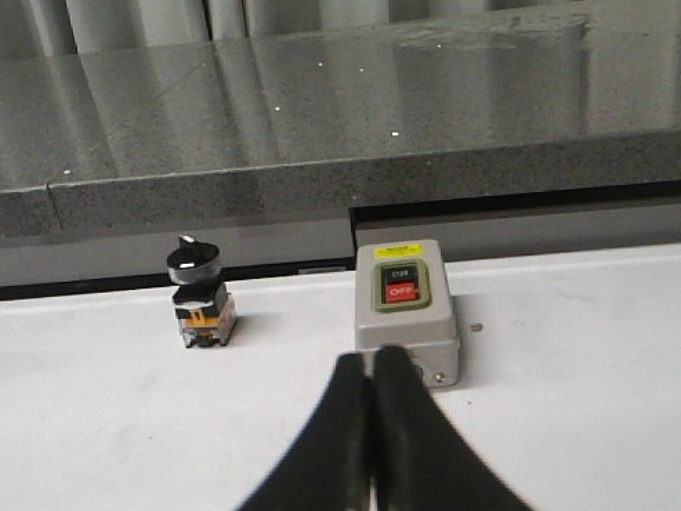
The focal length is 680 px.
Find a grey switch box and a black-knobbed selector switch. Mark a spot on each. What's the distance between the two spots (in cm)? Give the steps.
Grey switch box: at (406, 314), depth ≈ 38.6 cm
Black-knobbed selector switch: at (199, 296), depth ≈ 44.5 cm
Difference in the image plane ≈ 13.2 cm
Depth difference = 44.5 - 38.6 = 5.9 cm
Total distance = √(difference in the image plane² + depth difference²) = √(13.2² + 5.9²) = 14.5 cm
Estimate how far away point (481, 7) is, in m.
1.084
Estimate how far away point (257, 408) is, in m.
0.402
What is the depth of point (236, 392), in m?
0.418
